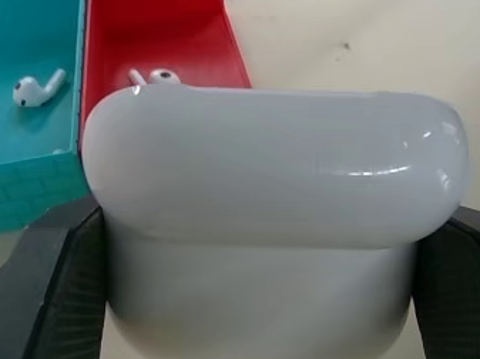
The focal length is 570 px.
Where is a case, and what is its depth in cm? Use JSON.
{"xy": [275, 161], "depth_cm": 7.6}
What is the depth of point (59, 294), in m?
0.071
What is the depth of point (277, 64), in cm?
34.0
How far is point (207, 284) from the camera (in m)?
0.085
